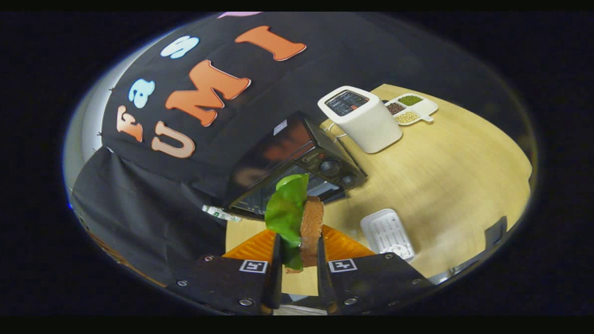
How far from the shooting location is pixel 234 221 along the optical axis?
0.785m

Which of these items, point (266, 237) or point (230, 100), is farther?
point (230, 100)

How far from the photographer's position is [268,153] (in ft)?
1.231

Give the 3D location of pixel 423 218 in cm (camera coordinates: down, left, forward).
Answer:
(10.9, -23.8, 22.3)

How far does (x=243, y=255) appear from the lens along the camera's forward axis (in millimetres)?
86

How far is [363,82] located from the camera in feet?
1.745

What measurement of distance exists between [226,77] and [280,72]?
209mm

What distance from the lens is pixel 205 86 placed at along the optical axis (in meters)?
0.489

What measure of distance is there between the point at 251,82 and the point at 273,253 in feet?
2.061

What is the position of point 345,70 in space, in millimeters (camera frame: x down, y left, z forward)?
(-431, -184, 503)

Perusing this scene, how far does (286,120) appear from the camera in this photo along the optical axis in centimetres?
43.0

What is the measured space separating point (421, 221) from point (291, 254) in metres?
0.267

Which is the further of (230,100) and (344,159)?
(230,100)

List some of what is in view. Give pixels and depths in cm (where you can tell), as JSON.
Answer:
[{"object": "food", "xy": [299, 218]}, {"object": "white boxy appliance", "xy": [360, 118], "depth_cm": 29.5}, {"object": "wooden table", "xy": [453, 183]}, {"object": "black toaster oven", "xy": [295, 158], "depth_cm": 27.5}, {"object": "white ridged tray", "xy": [387, 233], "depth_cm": 22.6}]

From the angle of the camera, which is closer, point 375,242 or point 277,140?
point 375,242

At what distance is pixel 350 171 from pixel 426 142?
0.205 metres

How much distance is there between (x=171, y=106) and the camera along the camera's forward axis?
50.6 centimetres

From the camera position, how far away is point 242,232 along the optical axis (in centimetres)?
70.2
